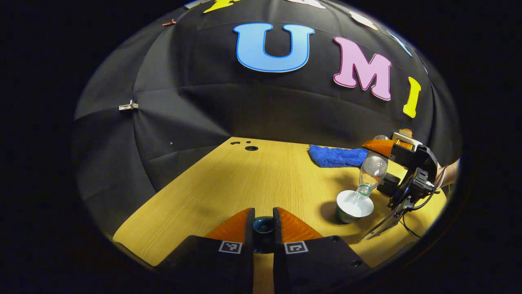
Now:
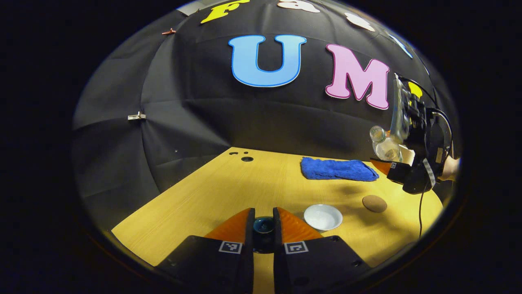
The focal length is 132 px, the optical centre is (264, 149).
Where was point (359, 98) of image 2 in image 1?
[364, 88]
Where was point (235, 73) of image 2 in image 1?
[240, 57]
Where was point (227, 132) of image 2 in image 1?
[227, 121]
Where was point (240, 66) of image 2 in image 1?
[246, 51]
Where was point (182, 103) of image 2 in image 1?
[179, 90]
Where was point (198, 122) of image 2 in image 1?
[196, 110]
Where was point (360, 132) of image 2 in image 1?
[365, 121]
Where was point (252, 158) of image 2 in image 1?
[256, 147]
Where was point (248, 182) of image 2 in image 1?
[260, 172]
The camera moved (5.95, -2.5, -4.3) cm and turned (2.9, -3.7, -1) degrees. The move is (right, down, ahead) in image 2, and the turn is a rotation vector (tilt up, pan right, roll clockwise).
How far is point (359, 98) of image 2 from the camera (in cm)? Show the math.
Same point in image 1: (364, 88)
Lens distortion: too large to triangulate
Estimated depth ≈ 41.5 cm
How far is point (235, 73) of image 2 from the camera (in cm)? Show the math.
Same point in image 1: (240, 57)
Lens distortion: too large to triangulate
Estimated depth ≈ 46.4 cm
